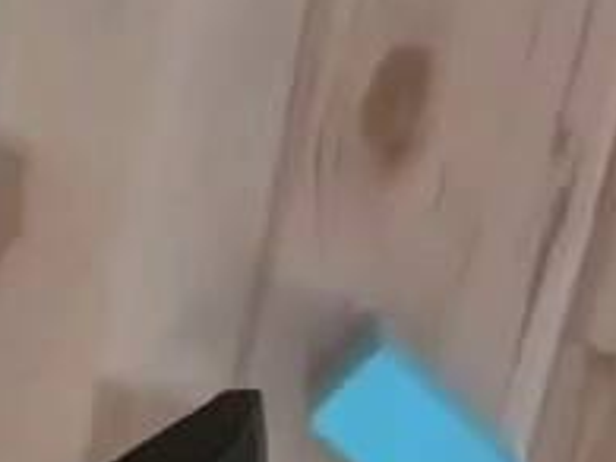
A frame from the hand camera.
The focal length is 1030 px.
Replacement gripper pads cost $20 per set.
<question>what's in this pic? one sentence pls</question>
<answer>A blurry close-up of a wooden plank surface with a bright blue block-like object at the bottom and a dark gripper tip near it.</answer>
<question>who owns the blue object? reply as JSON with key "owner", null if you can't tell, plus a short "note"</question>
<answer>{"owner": null, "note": "can't tell ownership from the photo"}</answer>
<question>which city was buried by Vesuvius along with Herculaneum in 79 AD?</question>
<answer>Pompeii</answer>
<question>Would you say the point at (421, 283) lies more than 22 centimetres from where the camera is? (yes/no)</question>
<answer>yes</answer>
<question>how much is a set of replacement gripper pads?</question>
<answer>A set costs $20.</answer>
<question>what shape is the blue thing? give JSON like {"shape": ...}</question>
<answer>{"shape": "rectangular"}</answer>
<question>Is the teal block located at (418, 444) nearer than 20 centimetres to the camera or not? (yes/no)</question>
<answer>no</answer>
